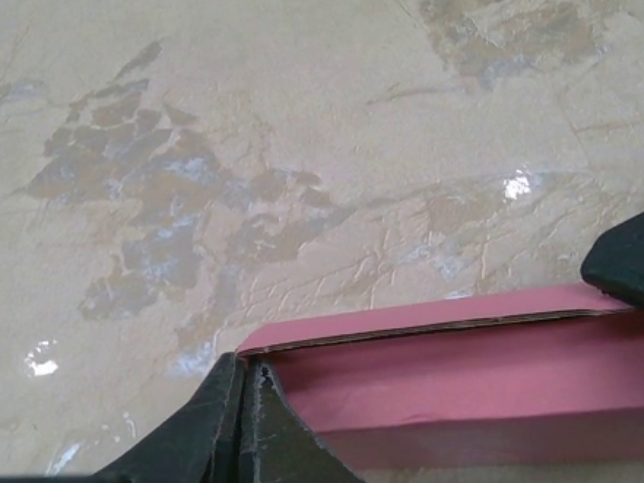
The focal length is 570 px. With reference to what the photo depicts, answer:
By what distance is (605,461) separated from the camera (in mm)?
198

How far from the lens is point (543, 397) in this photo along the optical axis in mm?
132

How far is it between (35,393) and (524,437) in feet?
0.651

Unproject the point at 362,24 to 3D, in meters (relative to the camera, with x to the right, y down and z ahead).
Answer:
(0.021, -0.117, 0.317)

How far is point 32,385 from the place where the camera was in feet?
0.780

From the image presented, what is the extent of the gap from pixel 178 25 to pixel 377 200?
0.562 ft

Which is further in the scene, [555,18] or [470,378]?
[555,18]

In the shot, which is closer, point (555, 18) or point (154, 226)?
point (154, 226)

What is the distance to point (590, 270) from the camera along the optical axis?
0.442 ft

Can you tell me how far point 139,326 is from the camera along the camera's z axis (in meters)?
0.246

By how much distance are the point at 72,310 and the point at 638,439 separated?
0.740 ft

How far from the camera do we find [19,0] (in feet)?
1.223

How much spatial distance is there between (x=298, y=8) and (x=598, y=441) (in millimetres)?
268

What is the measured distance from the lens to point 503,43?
0.297 m

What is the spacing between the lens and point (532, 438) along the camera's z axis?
0.155m

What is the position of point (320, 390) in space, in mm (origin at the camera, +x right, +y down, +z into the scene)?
(0, 37, 139)

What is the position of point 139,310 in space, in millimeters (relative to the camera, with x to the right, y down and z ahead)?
(-82, 31, 249)

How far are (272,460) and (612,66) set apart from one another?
0.271 metres

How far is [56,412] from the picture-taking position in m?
0.231

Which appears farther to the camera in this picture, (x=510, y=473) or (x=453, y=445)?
(x=510, y=473)

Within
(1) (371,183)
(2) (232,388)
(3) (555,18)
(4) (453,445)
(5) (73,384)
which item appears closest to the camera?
(2) (232,388)

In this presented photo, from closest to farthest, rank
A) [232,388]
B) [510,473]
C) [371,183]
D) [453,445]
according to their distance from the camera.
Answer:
1. [232,388]
2. [453,445]
3. [510,473]
4. [371,183]

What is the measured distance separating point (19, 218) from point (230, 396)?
0.226m
